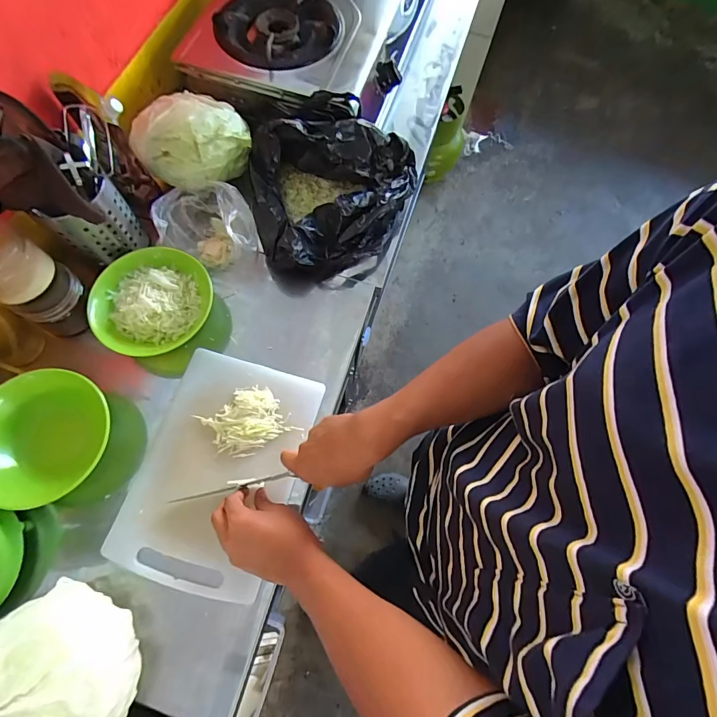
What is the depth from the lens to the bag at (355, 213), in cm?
64.6
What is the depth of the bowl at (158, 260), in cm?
58.8
